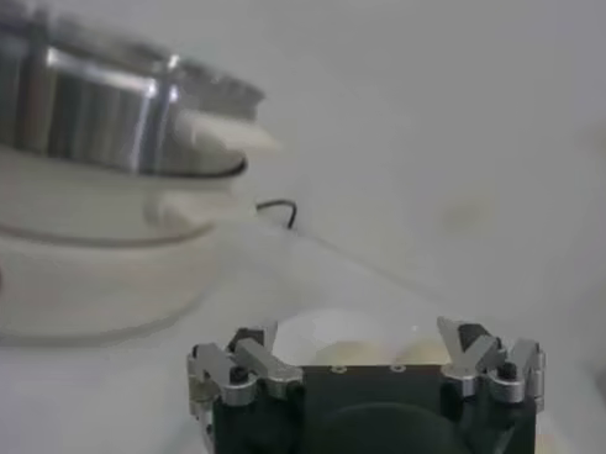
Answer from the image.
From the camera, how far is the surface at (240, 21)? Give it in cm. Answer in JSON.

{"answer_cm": 68.1}

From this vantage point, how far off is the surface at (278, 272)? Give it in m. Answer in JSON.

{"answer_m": 0.560}

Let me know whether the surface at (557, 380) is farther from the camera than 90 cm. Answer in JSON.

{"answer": false}

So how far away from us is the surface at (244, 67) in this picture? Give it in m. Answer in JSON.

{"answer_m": 0.691}

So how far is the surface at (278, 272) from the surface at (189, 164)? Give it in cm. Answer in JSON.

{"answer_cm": 27.3}

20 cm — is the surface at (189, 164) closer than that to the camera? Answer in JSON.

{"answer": false}

